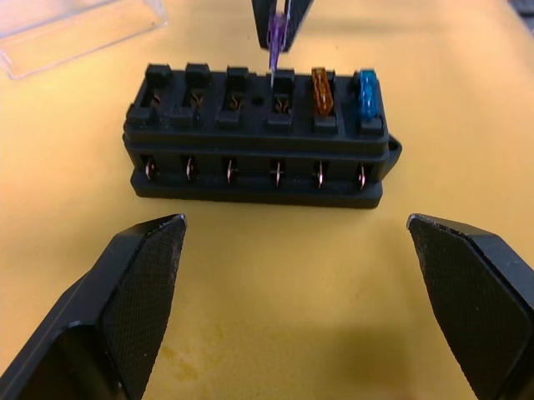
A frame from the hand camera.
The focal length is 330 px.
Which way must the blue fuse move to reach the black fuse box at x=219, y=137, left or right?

Left

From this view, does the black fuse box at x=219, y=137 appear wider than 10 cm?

No

